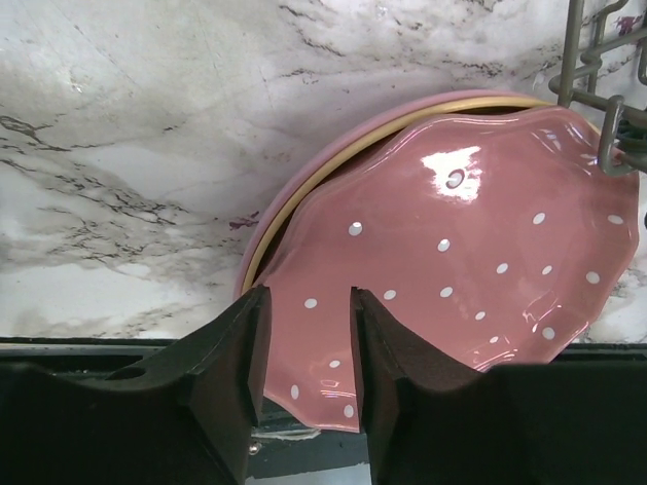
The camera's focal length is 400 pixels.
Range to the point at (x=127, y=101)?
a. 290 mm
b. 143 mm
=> b
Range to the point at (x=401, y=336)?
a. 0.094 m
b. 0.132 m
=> a
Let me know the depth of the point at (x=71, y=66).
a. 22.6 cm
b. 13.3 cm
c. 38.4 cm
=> b
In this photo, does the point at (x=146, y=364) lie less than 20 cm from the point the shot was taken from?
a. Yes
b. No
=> a
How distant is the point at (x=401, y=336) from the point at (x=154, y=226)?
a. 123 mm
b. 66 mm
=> a
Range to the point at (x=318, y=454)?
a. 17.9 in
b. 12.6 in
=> b
